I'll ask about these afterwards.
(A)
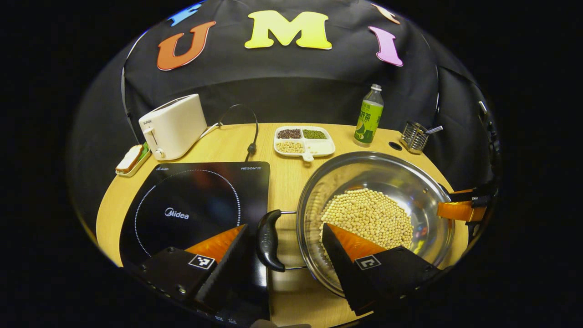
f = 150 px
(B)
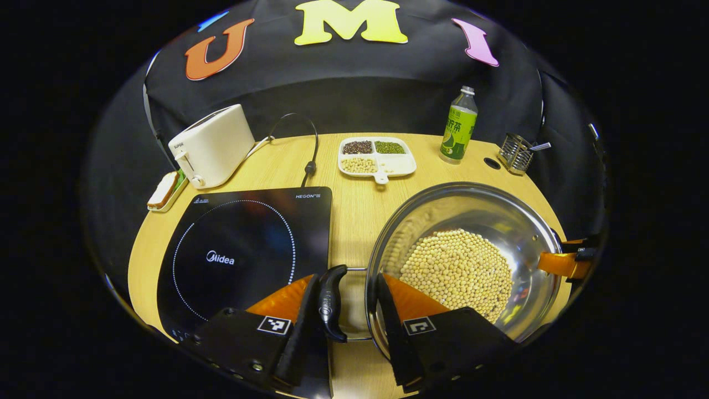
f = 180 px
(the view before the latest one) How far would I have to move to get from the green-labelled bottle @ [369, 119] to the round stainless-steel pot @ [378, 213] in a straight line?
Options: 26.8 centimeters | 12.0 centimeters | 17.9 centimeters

26.8 centimeters

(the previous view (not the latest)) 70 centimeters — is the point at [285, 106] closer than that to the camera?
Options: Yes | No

Yes

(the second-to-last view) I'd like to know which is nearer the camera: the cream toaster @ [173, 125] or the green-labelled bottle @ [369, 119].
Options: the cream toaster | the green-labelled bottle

the cream toaster

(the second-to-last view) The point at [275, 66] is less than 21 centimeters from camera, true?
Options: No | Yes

No

